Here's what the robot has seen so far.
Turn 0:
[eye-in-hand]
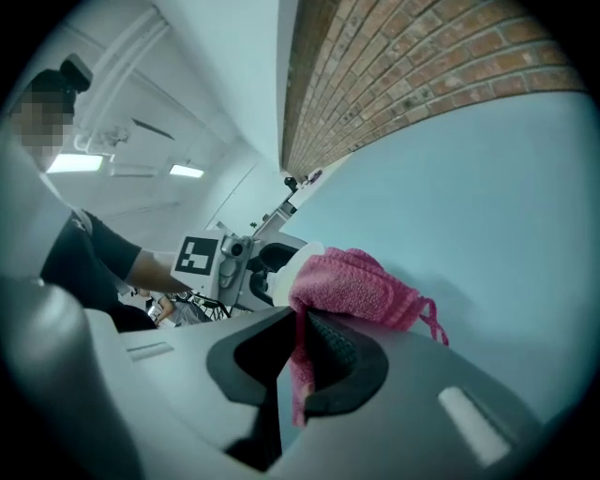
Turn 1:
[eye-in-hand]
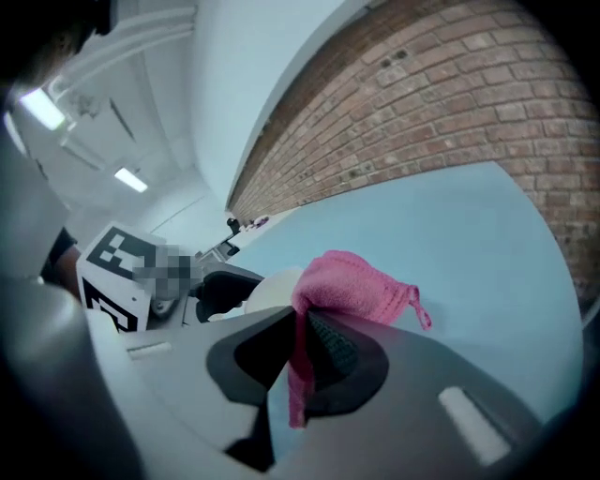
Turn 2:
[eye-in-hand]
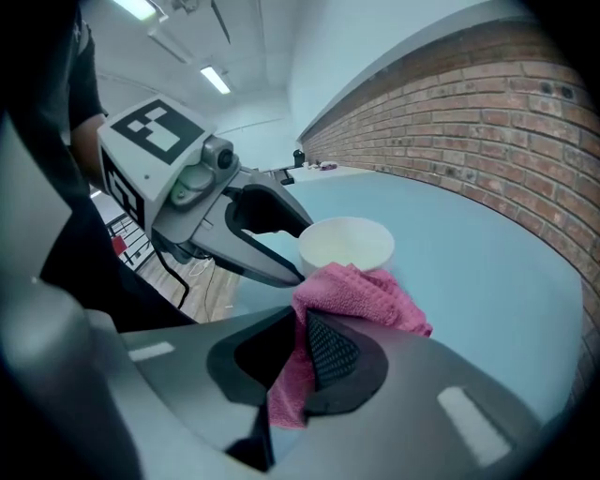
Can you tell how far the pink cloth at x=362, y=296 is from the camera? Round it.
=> 9 cm.
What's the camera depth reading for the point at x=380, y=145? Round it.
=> 80 cm.
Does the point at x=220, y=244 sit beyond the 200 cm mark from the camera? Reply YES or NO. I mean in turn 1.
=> YES.
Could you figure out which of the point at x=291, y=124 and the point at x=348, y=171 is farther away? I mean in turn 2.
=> The point at x=291, y=124.
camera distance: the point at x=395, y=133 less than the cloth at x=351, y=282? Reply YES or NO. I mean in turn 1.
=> NO.
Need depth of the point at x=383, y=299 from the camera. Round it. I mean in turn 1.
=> 9 cm.
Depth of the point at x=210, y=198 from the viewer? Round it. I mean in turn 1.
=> 372 cm.
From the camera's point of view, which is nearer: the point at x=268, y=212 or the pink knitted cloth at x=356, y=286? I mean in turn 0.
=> The pink knitted cloth at x=356, y=286.
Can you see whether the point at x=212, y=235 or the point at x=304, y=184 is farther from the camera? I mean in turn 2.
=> The point at x=304, y=184.
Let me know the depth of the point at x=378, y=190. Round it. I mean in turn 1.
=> 53 cm.
